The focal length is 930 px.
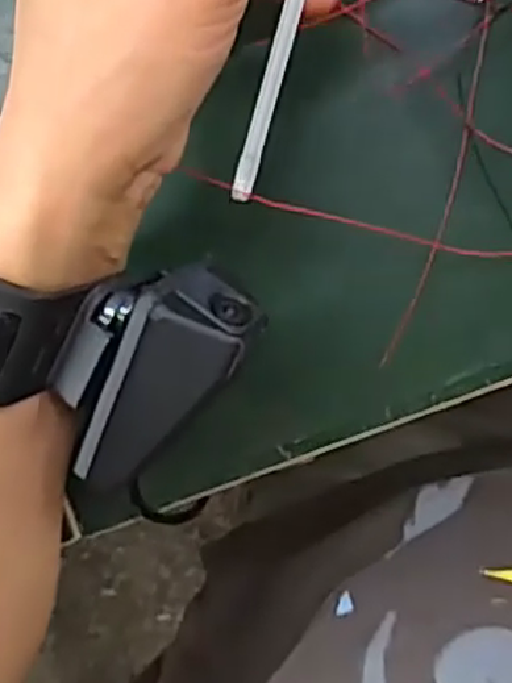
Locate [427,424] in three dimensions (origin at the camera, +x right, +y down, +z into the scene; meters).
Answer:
(0.085, 0.040, 0.470)

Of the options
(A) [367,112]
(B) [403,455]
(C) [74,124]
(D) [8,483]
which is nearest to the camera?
(C) [74,124]

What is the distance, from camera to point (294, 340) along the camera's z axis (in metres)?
0.323

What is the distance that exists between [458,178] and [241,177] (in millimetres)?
76

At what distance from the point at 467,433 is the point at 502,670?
0.212 metres

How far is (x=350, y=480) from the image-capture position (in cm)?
45.8

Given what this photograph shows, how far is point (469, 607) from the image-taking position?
0.950 ft

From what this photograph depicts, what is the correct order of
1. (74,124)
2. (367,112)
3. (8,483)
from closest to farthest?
(74,124), (8,483), (367,112)

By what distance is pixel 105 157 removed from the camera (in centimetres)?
21.4

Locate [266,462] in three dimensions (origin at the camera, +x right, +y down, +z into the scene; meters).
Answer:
(0.004, 0.040, 0.324)

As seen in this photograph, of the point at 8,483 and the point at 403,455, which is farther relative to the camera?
the point at 403,455

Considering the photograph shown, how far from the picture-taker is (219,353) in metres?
0.236

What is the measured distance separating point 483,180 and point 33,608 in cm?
19.8

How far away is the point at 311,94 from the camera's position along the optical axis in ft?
1.006

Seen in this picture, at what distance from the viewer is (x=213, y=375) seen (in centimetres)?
24.0

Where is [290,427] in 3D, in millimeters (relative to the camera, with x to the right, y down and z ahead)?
(12, 28, 324)

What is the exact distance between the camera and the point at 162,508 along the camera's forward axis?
328 mm

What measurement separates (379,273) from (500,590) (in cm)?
10.5

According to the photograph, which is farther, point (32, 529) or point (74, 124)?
point (32, 529)

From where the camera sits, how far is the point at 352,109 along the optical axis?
305 mm

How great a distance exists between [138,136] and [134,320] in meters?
0.048

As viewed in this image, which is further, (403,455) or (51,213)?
(403,455)

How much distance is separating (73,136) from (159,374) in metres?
0.068
